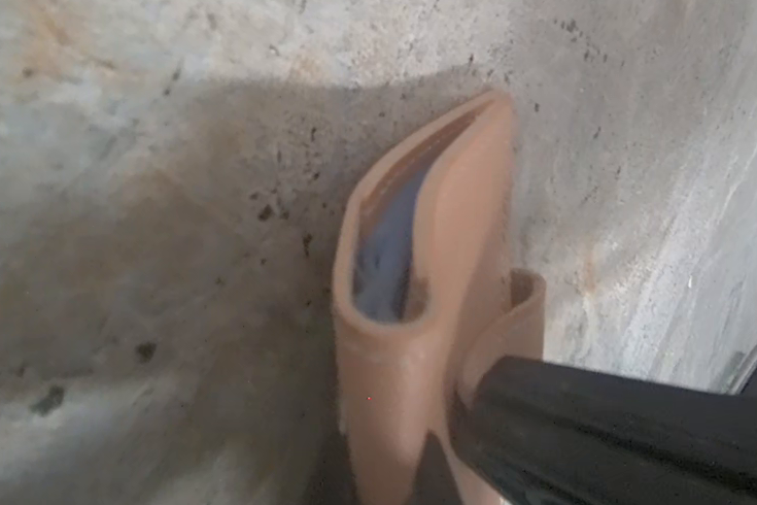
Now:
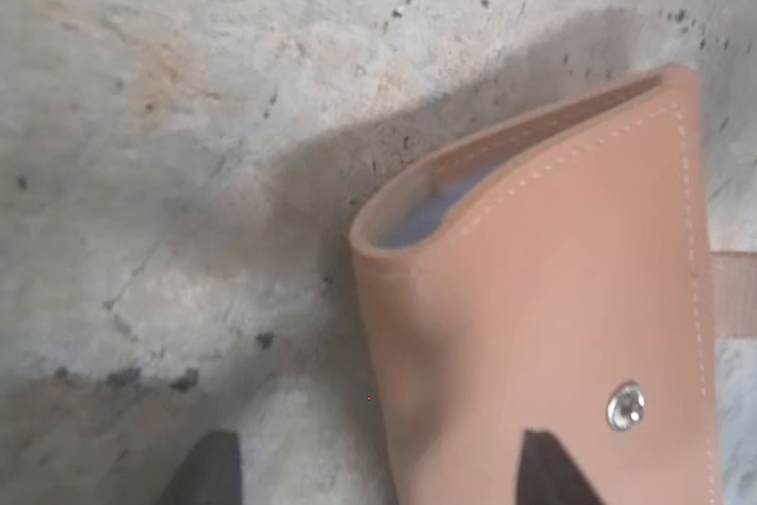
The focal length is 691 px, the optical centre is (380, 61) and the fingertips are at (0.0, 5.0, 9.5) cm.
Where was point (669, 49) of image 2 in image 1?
[560, 57]
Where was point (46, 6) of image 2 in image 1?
out of view
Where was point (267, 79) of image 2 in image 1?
[171, 52]
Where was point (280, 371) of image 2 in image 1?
[160, 385]
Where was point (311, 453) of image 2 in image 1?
[187, 477]
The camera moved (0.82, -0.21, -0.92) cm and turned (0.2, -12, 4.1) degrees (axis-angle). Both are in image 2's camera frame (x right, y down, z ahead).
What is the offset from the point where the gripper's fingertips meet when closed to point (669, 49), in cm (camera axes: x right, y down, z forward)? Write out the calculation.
In image 1: (560, 57)
Lens distortion: small
With the camera's turn undone = (560, 57) rotated by (-0.2, 12, -4.1) degrees = (725, 40)
Parallax in x = 725 - 669 = 56 px
Pixels from centre = 725 - 380 = 345 px
Depth = (focal length × move right - pixels from centre × move ahead) / parallax = (691 × 0.82 - 345 × (-0.92)) / 56 = (566.62 - (-317.4)) / 56 = 884.02 / 56 = 15.8 cm
Right of the camera = (x - centre x) × depth / focal length = (669 - 380) × 15.8 / 691 = 6.6 cm
Down from the camera = (y - centre y) × depth / focal length = (49 - 61) × 15.8 / 691 = -0.3 cm
From the fingertips = (right, down, depth) - fingertips = (6.6, -0.3, 15.8) - (0.0, 5.0, 9.5) = (6.6, -5.3, 6.3) cm
Between the fingers? no
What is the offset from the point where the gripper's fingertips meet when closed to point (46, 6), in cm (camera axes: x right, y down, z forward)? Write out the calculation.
In image 1: out of view, so can't triangulate
Estimated depth ≈ 7.6 cm
Right of the camera = (x - centre x) × depth / focal length = (46 - 380) × 7.6 / 691 = -3.7 cm
Down from the camera = (y - centre y) × depth / focal length = (6 - 61) × 7.6 / 691 = -0.6 cm
From the fingertips = (right, down, depth) - fingertips = (-3.7, -0.6, 7.6) - (0.0, 5.0, 9.5) = (-3.7, -5.6, -1.9) cm
Between the fingers? no
